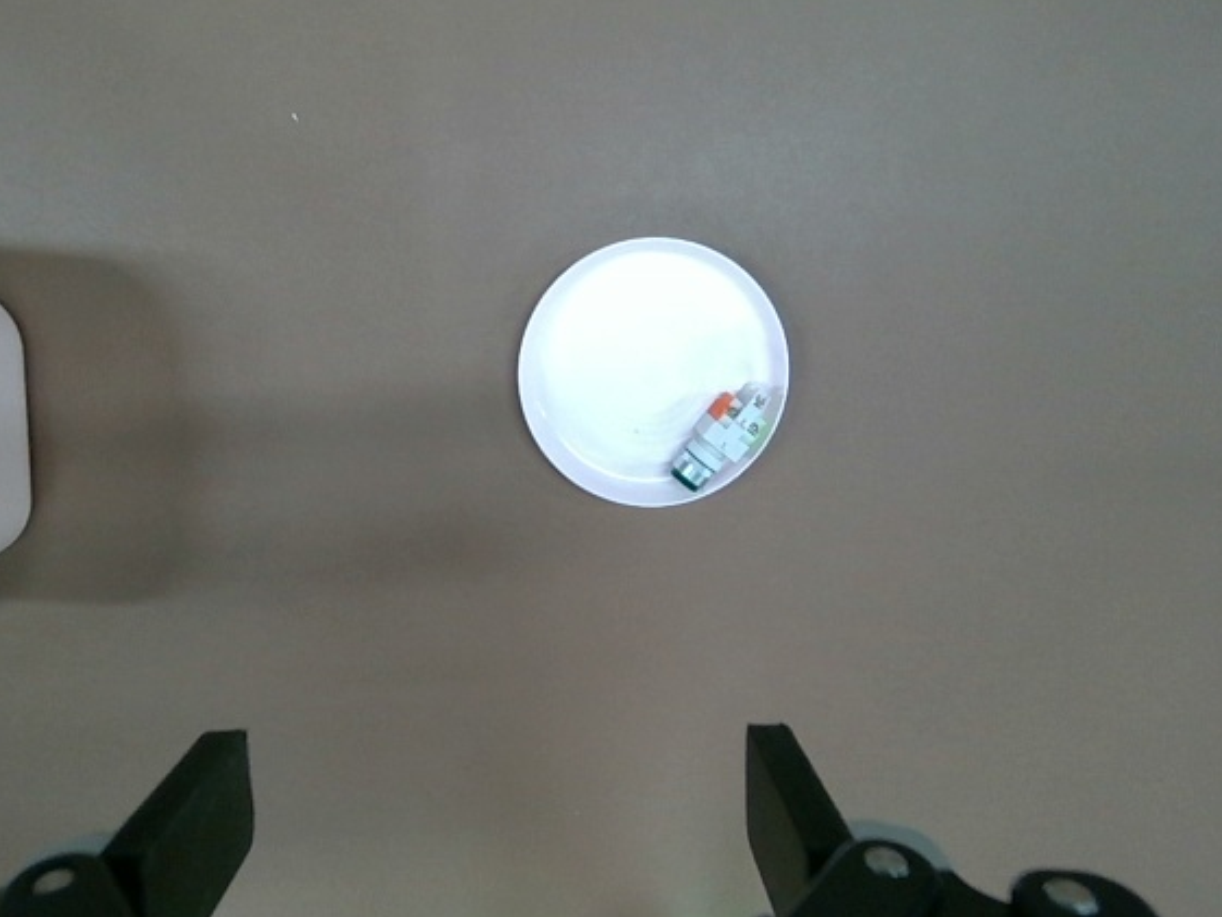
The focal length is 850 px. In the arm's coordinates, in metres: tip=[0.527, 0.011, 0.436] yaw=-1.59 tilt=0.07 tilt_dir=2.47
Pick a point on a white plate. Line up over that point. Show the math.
White plate: pixel (652, 325)
Spot straight below the gripper: (559, 414)
Gap right in the picture ≈ 0.064 m
Gap up in the picture ≈ 0.061 m
Picture right, in the arm's axes = (cos(yaw), sin(yaw)) = (cos(-1.59), sin(-1.59)) = (-0.019, -1.000)
Picture up, in the arm's axes = (-sin(yaw), cos(yaw)) = (1.000, -0.019)
Move = gap right · picture right + gap up · picture up = 0.064 · (-0.019, -1.000) + 0.061 · (1.000, -0.019) = (0.060, -0.065) m
Goal = tip + move = (0.527, 0.011) + (0.060, -0.065) = (0.587, -0.054) m
Distance to move = √(0.060² + (-0.065)²) = 0.088 m
Lined up before moving (within 0.02 m)? 0.088 ≥ 0.02, so no
